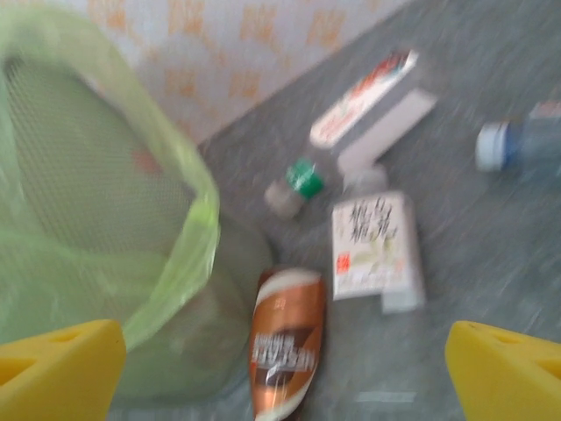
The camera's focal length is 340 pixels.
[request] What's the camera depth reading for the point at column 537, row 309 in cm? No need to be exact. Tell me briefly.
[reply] The depth is 23 cm.
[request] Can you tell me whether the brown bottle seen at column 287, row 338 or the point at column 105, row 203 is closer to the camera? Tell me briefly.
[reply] That would be the point at column 105, row 203.
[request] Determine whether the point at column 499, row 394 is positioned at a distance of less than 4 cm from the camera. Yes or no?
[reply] no
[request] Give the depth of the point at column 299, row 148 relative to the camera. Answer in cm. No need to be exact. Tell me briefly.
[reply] The depth is 44 cm.
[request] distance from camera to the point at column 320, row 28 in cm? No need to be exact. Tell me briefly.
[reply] Looks like 48 cm.
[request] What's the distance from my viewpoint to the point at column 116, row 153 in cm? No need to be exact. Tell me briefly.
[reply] It's about 20 cm away.
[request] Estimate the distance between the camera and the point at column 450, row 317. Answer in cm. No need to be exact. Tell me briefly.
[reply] Depth: 26 cm.
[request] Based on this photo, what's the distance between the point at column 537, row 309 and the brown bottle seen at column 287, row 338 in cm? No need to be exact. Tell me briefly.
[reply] Best guess: 18 cm.
